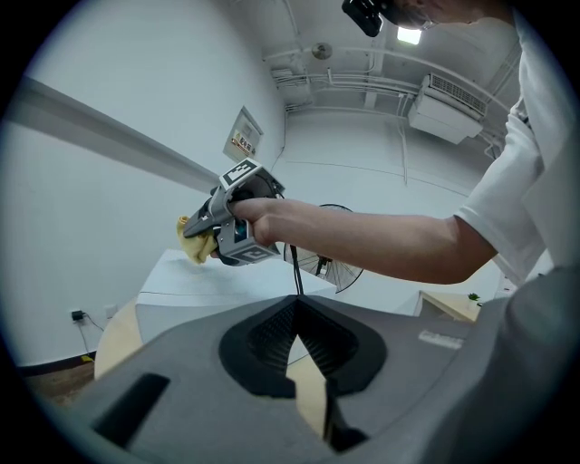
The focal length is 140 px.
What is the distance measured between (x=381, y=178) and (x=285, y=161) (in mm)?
1349

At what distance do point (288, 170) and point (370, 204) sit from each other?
3.896ft

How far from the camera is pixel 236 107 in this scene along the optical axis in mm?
981

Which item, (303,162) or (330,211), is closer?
(330,211)

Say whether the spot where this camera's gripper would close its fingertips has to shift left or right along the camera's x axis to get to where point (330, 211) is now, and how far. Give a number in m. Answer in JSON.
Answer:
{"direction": "right", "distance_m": 0.042}

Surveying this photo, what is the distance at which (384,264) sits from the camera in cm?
15.4

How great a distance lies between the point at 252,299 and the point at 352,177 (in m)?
1.835

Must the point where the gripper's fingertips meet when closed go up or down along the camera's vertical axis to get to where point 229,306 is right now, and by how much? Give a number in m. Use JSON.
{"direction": "down", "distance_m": 0.073}

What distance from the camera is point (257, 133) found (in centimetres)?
142.5

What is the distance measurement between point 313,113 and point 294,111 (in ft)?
0.976

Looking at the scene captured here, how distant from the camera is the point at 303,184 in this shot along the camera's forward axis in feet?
5.893

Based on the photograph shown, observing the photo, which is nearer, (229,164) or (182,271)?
(182,271)

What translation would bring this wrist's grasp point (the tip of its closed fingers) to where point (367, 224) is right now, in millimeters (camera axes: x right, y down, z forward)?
(84, -60, 51)

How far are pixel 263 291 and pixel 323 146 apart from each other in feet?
6.755

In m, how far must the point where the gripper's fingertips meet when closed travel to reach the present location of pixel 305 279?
0.324

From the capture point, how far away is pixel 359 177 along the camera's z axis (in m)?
1.627

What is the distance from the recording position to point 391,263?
0.150 m

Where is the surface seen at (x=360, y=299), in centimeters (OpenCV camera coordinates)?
(79.0, 83.8, 143.9)

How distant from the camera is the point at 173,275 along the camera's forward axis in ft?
0.698

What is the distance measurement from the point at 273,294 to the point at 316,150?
79.20 inches

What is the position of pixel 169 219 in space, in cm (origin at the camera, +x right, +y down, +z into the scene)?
(-95.3, -7.3, 83.5)

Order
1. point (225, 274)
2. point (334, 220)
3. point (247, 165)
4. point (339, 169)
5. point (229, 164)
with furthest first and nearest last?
point (339, 169) → point (229, 164) → point (225, 274) → point (247, 165) → point (334, 220)

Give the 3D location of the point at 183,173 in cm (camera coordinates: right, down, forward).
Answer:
(-87.0, -44.1, 86.8)

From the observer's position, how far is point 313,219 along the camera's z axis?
0.586 feet

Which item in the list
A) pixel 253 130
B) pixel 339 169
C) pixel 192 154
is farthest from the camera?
pixel 339 169

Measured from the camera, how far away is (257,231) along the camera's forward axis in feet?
0.624
